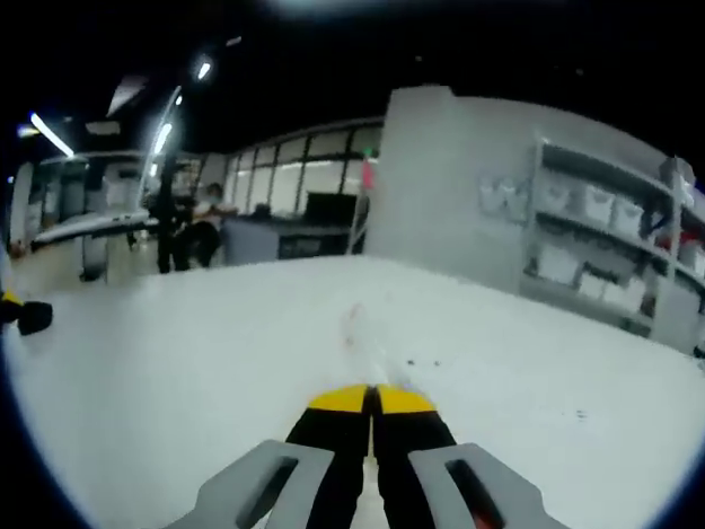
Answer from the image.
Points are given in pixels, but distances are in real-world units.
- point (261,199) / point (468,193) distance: 13.2 ft
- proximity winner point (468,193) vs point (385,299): Point (385,299)
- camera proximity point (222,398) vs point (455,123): Point (222,398)
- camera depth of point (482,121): 6.6 ft
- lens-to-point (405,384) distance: 0.7 ft
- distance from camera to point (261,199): 15.3 ft
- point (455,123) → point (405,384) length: 9.3 ft
